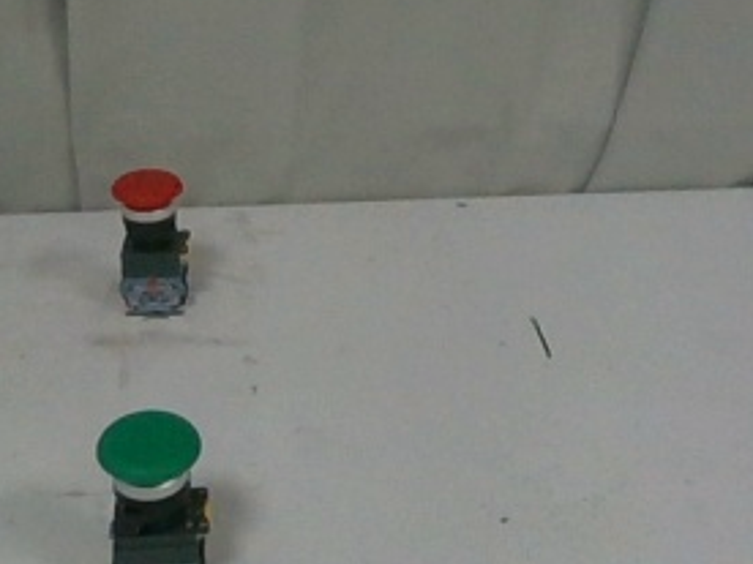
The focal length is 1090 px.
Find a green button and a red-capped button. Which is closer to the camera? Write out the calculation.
Green button: pixel (145, 450), depth ≈ 40.4 cm
Red-capped button: pixel (140, 192), depth ≈ 58.2 cm
Compare the depths: 40.4 < 58.2
Closer to the camera: green button
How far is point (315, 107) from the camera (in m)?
0.676
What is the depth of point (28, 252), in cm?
67.9
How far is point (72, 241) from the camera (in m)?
0.688
